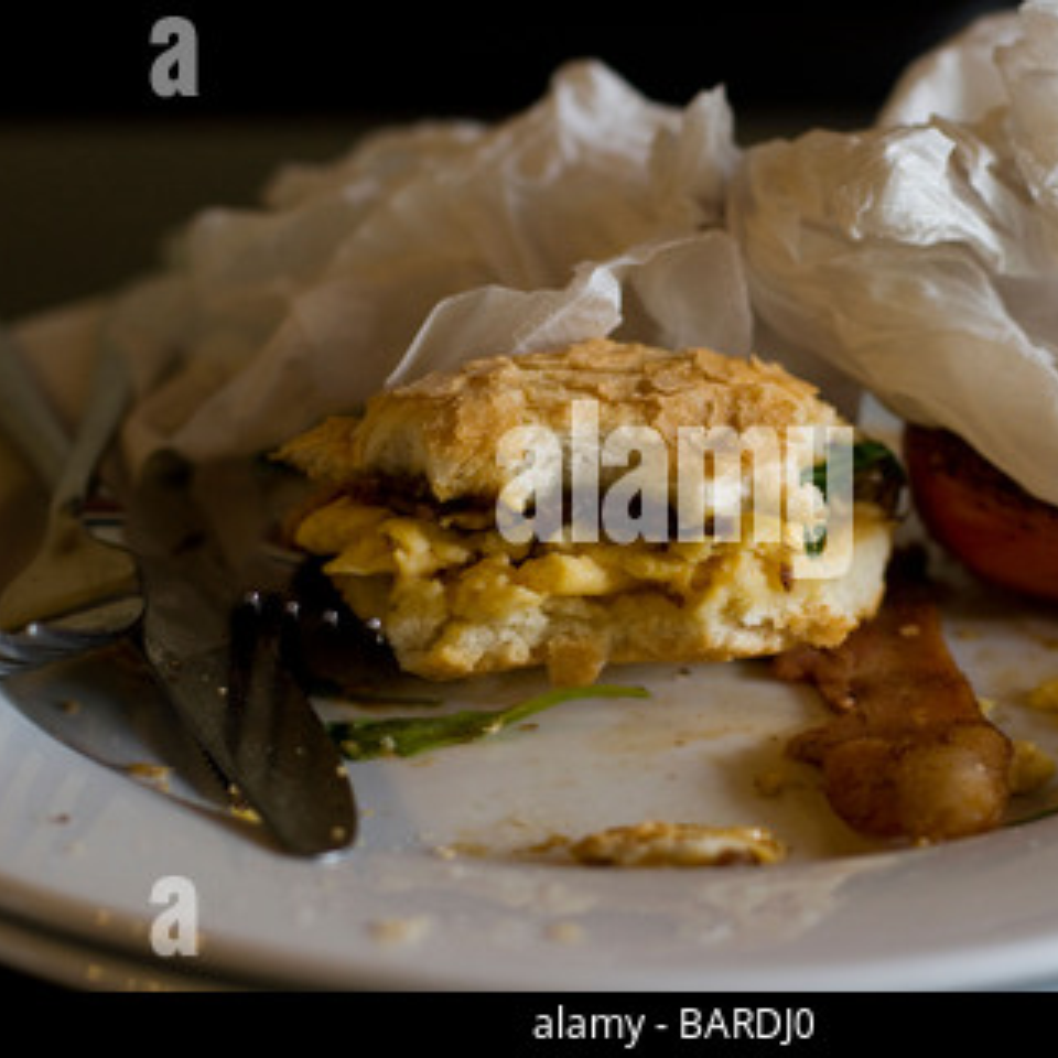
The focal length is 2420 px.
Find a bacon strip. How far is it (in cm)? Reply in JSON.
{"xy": [900, 725], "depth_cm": 39.6}
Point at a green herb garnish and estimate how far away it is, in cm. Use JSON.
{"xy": [454, 725], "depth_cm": 39.6}
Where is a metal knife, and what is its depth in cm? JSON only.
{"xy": [233, 669], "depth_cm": 39.6}
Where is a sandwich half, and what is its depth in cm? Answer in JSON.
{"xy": [596, 514], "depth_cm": 40.1}
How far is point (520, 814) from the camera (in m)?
0.38
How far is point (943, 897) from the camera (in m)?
0.34
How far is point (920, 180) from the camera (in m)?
0.42
